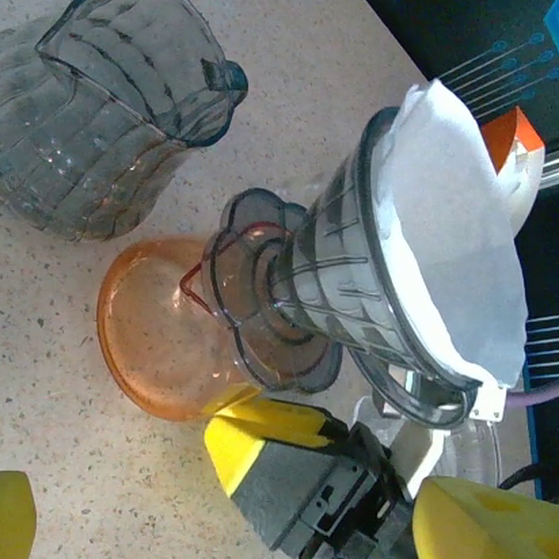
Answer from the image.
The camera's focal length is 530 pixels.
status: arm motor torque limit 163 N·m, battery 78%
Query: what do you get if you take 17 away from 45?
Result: 45 minus 17 is 28.
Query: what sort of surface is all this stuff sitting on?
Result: a pale speckled countertop
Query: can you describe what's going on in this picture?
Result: a clear plastic or glass cone with a white paper filter in it sits over a scalloped piece and an orange-tinted round container. a grey see-through pitcher is off to the upper left, and a black and yellow gripper reaches in from the bottom. there's also a dark rack with metal prongs in the top right corner.
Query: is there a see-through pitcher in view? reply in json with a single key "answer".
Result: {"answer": "yes"}
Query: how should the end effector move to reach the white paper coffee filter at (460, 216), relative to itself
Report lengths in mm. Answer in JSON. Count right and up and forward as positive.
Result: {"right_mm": 91, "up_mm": 12, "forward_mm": 132}
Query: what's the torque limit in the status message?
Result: the torque limit is 163 N·m.
